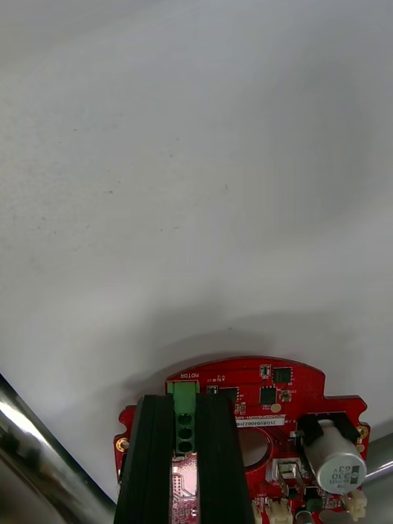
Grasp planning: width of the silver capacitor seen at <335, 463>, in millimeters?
Around 16 mm

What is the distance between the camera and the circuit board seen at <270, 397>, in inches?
Around 4.5 in

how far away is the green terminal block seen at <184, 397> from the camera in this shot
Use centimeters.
Around 10.5 cm

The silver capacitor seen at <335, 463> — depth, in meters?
Around 0.105 m

